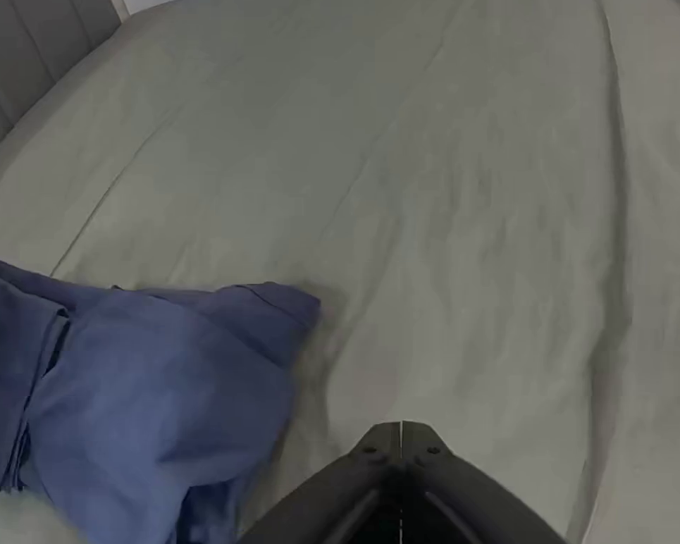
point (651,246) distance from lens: 228 mm
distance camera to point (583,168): 278 mm
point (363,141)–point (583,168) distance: 192 mm
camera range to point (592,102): 322 mm
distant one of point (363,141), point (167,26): point (167,26)
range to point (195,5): 767 mm
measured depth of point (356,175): 319 mm
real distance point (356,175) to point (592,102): 254 mm
